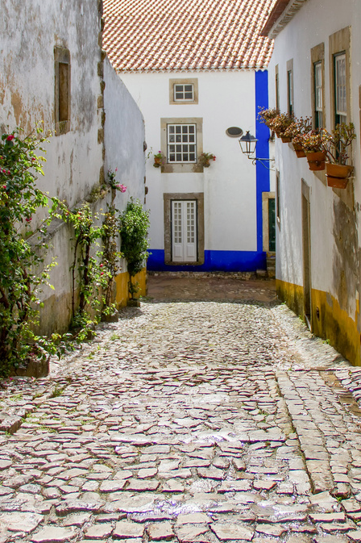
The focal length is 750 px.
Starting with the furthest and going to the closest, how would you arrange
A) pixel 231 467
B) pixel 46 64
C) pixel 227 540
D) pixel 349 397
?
pixel 46 64 > pixel 349 397 > pixel 231 467 > pixel 227 540

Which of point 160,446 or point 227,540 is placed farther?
point 160,446

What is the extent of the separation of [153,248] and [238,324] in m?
12.4

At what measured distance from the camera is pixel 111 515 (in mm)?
3716

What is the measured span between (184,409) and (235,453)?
1310mm

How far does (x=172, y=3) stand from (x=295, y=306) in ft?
51.8

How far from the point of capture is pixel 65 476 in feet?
14.0

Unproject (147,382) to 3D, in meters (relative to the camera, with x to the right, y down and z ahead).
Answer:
(-0.31, 1.05, 7.16)

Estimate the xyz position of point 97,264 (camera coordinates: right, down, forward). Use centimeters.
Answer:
(-120, -11, 1089)

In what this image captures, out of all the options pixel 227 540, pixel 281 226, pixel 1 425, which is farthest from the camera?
pixel 281 226

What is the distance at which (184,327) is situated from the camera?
11.8 m

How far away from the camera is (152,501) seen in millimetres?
3878

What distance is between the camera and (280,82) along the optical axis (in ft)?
48.6

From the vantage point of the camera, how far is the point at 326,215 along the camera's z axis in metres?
9.94

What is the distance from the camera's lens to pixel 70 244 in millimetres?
9980

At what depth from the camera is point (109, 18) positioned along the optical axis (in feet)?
83.9

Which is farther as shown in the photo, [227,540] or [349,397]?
[349,397]

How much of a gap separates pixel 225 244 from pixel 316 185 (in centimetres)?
1320

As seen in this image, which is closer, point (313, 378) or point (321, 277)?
point (313, 378)

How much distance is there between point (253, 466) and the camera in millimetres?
4436

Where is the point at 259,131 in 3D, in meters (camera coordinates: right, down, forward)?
(2.42, -4.32, 23.11)

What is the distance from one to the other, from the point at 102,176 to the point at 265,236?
1180 centimetres

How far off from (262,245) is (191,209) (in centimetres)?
257
